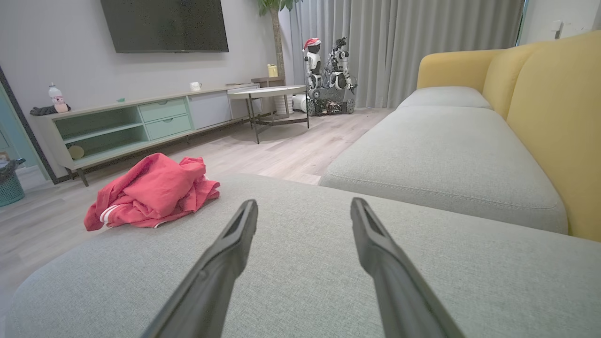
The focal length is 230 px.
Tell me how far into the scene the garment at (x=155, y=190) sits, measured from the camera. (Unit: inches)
15.9 inches

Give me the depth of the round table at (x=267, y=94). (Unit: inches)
82.5 inches

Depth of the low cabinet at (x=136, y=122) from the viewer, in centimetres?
191.1 centimetres

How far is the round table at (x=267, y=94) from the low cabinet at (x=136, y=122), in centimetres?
113.9 centimetres

